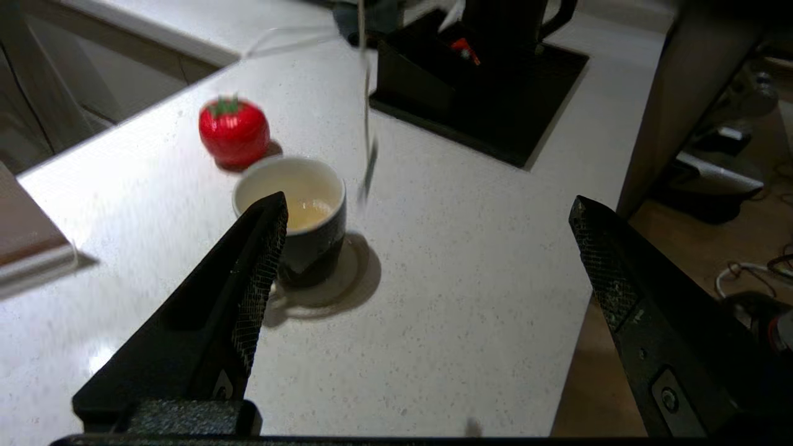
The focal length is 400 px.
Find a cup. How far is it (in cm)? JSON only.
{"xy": [313, 238], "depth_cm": 32.1}
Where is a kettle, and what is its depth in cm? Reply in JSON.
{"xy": [504, 28], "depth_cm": 62.3}
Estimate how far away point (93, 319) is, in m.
0.348
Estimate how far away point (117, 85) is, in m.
0.979
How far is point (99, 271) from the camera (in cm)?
38.0
